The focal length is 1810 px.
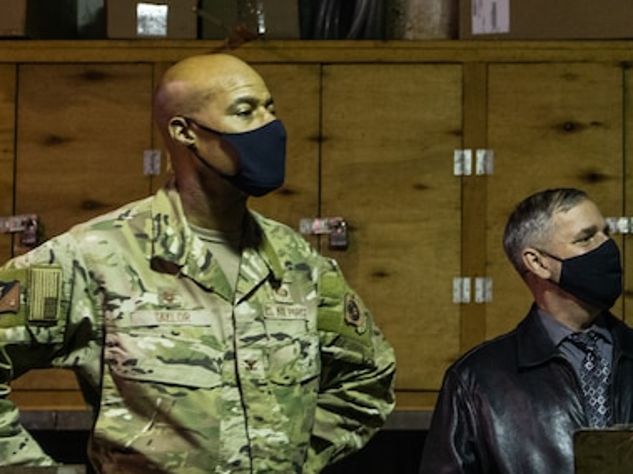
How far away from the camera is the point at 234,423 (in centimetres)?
378

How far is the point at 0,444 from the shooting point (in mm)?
3902

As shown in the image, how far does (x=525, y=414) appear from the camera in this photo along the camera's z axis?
4.43m

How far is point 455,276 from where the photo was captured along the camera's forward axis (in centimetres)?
607

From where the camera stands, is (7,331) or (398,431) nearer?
(7,331)

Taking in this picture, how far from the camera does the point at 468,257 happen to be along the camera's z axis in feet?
19.9

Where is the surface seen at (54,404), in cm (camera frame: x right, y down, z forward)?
(-86, 56, 615)

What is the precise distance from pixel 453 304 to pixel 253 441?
2.34 m

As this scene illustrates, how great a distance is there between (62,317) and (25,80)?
264 cm

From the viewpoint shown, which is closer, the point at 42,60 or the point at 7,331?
the point at 7,331

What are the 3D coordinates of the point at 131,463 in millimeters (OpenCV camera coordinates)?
(-378, 465, 3768)

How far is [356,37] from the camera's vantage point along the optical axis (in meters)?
6.33

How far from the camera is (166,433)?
3751mm

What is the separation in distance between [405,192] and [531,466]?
1934mm

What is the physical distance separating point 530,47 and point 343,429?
233cm

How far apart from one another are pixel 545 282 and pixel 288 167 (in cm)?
174

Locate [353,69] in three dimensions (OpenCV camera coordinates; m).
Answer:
(0.13, -0.57, 6.25)

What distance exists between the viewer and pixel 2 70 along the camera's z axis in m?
6.38

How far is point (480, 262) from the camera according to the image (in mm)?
6059

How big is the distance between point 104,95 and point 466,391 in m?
2.28

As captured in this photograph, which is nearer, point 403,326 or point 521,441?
point 521,441
